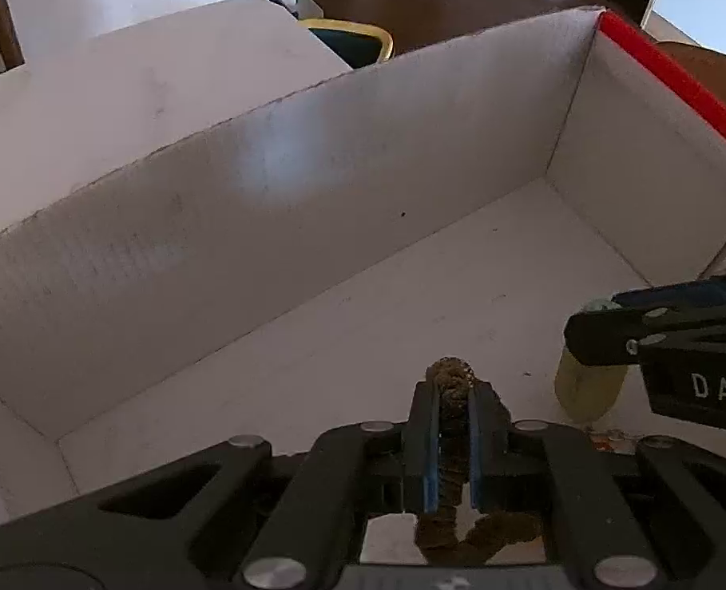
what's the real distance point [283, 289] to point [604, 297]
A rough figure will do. 149 millimeters
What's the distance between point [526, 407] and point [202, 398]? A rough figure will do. 134 millimeters
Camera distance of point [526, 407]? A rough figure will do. 240 millimeters
